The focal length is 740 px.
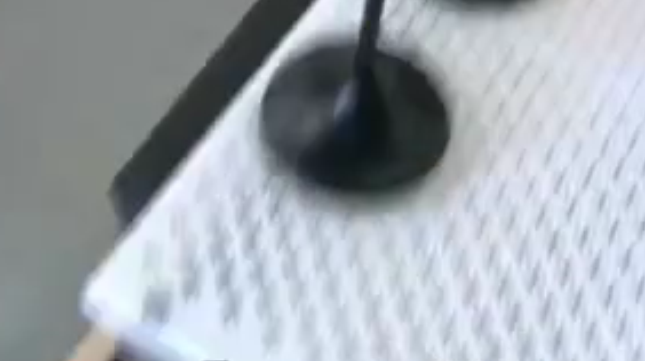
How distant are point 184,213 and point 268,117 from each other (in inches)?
1.89

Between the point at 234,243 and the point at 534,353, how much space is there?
0.352ft

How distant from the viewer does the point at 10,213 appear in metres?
1.354

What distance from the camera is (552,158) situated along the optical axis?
0.287m

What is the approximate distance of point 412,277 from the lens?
0.842 feet

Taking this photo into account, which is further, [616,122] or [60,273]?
[60,273]

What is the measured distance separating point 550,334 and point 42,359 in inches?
45.21

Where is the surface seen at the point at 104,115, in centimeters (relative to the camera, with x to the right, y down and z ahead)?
(-44.0, -12.9, 148.0)

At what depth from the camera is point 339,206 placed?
26.9cm

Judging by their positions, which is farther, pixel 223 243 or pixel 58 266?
pixel 58 266

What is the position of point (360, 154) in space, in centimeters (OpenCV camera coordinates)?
(1.3, -0.9, 26.9)

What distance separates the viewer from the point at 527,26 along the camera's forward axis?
31.9 cm

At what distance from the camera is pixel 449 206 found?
0.895 feet

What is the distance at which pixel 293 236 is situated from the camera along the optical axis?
261mm

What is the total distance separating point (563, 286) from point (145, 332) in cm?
14.5

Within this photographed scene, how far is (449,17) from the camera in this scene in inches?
12.51

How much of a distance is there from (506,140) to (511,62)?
0.037 meters

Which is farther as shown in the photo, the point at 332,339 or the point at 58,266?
the point at 58,266

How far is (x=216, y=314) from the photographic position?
0.243m

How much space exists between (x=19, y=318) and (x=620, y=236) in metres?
1.193

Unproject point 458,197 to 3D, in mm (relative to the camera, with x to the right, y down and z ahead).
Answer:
(49, 7, 275)
